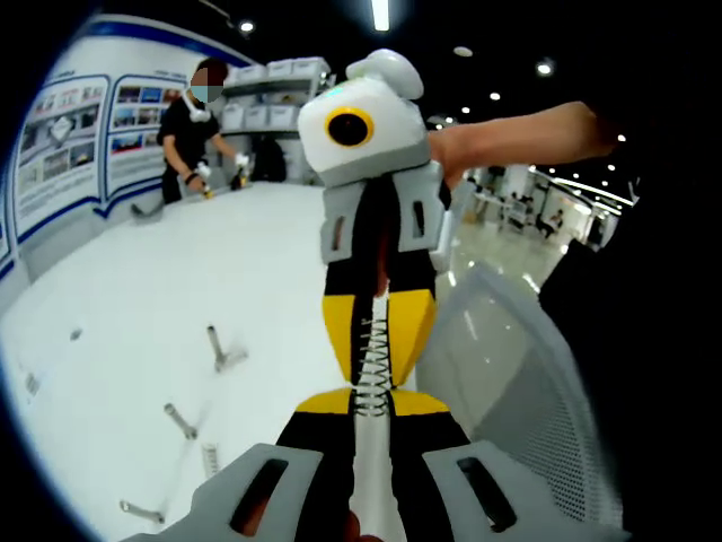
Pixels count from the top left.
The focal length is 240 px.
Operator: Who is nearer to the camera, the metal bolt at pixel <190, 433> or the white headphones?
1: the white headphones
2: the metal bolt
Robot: 2
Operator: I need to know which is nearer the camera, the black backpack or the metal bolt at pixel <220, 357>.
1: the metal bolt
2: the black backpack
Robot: 1
